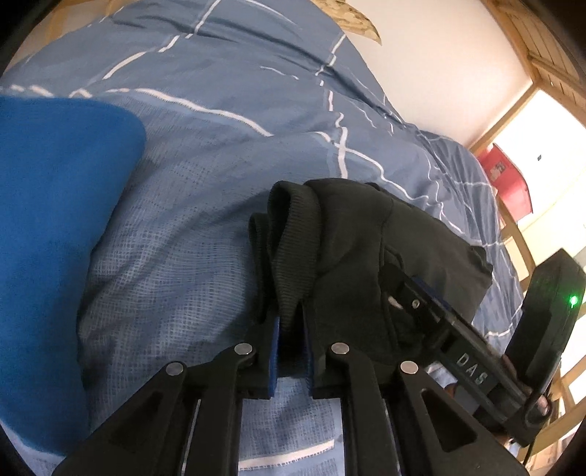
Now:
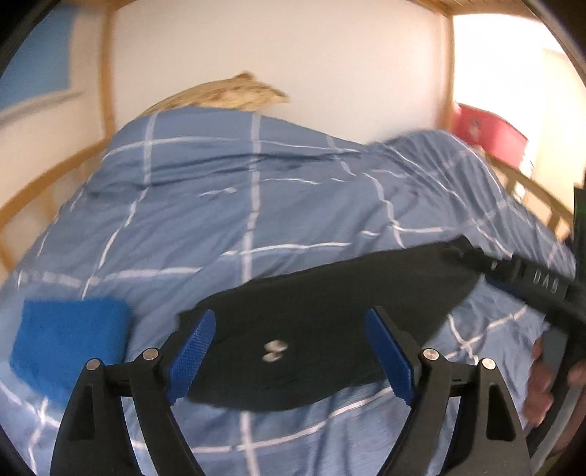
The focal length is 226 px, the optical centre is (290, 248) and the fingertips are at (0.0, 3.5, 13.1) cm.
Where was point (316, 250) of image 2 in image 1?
[393, 187]
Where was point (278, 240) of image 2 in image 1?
[371, 155]
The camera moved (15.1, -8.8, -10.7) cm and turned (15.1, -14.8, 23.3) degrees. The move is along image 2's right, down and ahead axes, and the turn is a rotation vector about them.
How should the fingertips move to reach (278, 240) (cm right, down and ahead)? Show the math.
Same point in image 1: (371, 155)
Lens distortion: large, but it has little effect on this depth
Without the rotation = (371, 155) rotated by (-15.1, 14.8, -23.3) degrees = (398, 176)
Parallax in x = 398 - 278 = 120 px
Pixels from centre = 398 - 290 = 108 px
Depth = (focal length · move right - pixels from centre · move ahead) / parallax = (226 · 15.1 - 108 · (-10.7)) / 120 = (3412.6 - (-1155.6)) / 120 = 4568.2 / 120 = 38.1 cm
Right of the camera = (x - centre x) · depth / focal length = (278 - 290) · 38.1 / 226 = -2.0 cm
Down from the camera = (y - centre y) · depth / focal length = (240 - 248) · 38.1 / 226 = -1.3 cm
Offset = (right, down, depth) - fingertips = (-2.0, -1.3, 38.1) - (0.0, 3.5, 13.1) = (-2.0, -4.8, 25.0) cm
Between the fingers? no
